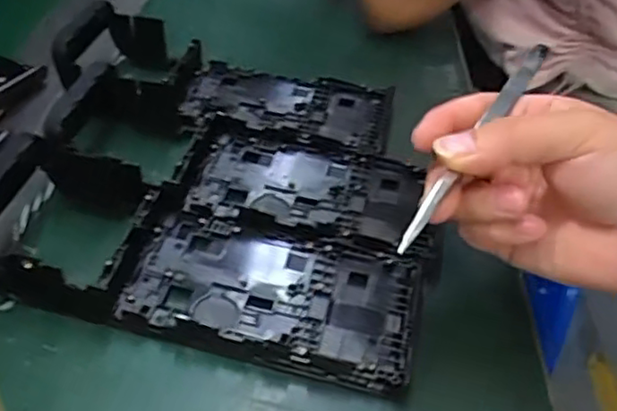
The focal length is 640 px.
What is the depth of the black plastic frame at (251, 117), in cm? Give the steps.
Opposite edges: (47, 119), (423, 179)
True size ≈ 21.8 cm
Size in the image = √((423 - 47)² + (179 - 119)²) = 381 px
Depth = focal length · true size / size in the image = 640 · 21.8 / 381 = 36.6 cm
